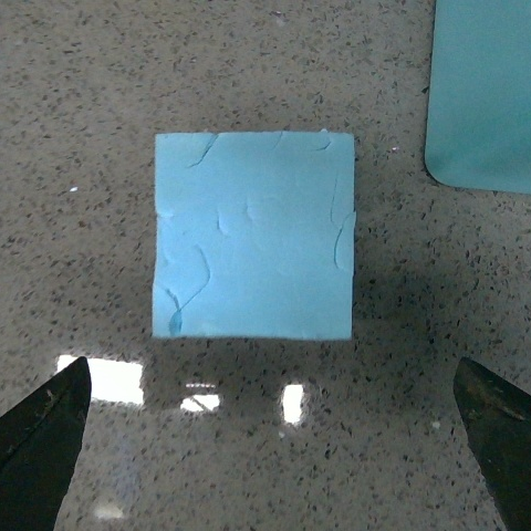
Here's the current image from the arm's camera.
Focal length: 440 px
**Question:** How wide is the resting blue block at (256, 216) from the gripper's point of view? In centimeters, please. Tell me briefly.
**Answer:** Close to 5.4 cm.

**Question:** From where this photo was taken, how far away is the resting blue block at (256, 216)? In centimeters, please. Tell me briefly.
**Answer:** About 12.3 cm from the camera.

